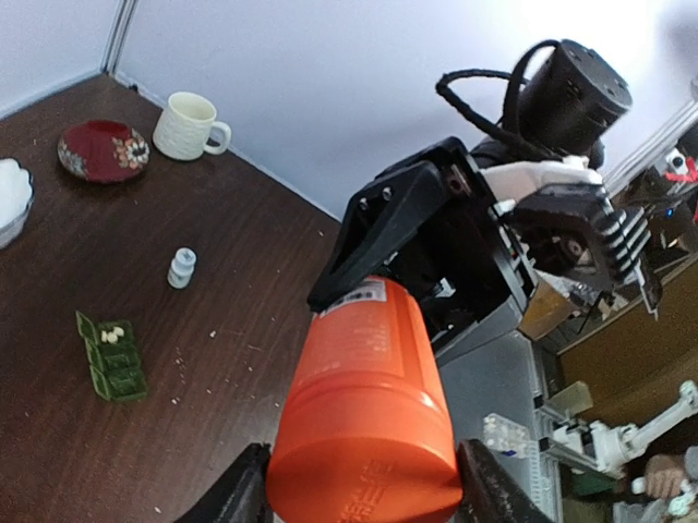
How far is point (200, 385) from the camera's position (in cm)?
38.2

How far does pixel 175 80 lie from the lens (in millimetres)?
640

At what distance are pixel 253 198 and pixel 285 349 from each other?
0.287 m

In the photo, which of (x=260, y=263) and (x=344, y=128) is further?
(x=344, y=128)

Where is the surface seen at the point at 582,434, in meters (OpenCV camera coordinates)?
(0.608, 0.438, 0.805)

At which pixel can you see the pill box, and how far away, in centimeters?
[111, 357], 32.7 centimeters

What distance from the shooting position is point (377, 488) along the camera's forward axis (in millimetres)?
74

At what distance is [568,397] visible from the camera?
234.7 cm

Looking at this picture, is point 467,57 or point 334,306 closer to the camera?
point 334,306

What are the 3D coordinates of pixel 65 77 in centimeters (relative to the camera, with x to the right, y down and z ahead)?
(-58.4, -38.9, 49.9)

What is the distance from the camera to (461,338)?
0.171 m

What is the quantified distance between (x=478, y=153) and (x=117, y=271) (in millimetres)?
424

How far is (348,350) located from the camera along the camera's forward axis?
0.105m

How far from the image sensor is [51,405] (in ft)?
0.859

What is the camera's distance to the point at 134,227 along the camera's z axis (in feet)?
1.454

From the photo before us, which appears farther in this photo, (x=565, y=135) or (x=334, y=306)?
(x=565, y=135)

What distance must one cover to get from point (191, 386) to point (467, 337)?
1.088 ft

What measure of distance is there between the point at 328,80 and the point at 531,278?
1.877 ft
